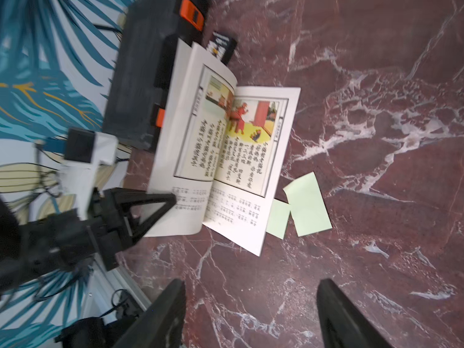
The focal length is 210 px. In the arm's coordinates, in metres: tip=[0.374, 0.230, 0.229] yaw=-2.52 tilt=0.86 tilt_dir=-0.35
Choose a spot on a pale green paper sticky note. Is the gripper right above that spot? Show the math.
Pale green paper sticky note: pixel (303, 192)
Going straight down, the gripper lands at: (342, 243)
Gap right in the image ≈ -0.048 m
Gap up in the image ≈ 0.065 m
Image right, in the arm's axes = (cos(yaw), sin(yaw)) = (cos(-2.52), sin(-2.52)) = (-0.813, -0.582)
Image up, in the arm's axes = (-sin(yaw), cos(yaw)) = (0.582, -0.813)
Move = gap right × image right + gap up × image up = -0.048 × (-0.813, -0.582) + 0.065 × (0.582, -0.813) = (0.077, -0.025) m
Goal = tip + move = (0.374, 0.230) + (0.077, -0.025) = (0.451, 0.205) m
Distance to move = √(0.077² + (-0.025)²) = 0.081 m
Lined up (within 0.02 m)? 0.081 ≥ 0.02, so no
